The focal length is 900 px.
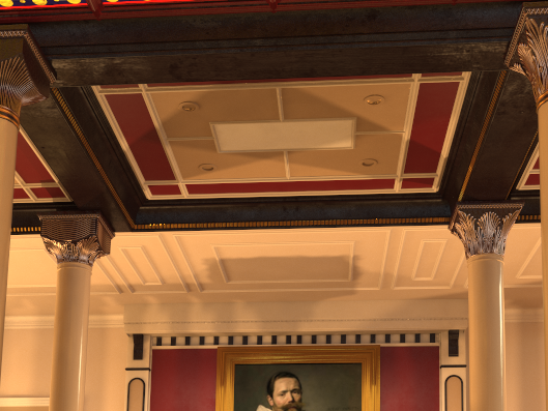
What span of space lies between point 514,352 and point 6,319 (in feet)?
26.9

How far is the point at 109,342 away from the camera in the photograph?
14483 millimetres

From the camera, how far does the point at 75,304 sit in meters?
9.32

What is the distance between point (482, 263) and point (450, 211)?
871 millimetres

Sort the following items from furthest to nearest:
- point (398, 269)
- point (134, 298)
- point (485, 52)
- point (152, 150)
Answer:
point (134, 298)
point (398, 269)
point (152, 150)
point (485, 52)

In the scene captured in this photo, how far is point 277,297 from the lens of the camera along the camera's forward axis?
44.9 feet

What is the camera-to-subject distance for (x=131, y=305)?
552 inches

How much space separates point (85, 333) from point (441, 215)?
13.0ft

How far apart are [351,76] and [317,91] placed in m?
0.85

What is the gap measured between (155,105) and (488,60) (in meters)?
2.85

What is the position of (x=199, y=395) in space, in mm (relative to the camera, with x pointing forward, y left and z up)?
(13791, 1132, -2914)

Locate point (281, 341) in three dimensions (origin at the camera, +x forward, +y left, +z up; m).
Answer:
(14.09, -0.14, -2.09)

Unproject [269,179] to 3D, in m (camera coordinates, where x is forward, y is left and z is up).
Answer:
(9.54, 0.05, 0.24)

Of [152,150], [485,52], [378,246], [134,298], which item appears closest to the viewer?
[485,52]

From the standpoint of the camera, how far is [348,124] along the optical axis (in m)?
8.50

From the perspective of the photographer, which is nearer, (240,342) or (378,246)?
(378,246)

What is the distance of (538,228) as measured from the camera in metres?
11.1

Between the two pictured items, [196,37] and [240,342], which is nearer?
[196,37]

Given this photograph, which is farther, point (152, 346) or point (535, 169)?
point (152, 346)

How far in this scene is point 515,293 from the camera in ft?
44.1

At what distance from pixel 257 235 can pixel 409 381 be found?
3997 mm

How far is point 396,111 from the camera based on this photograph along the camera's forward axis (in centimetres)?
829

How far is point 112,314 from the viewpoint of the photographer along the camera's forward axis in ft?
47.8
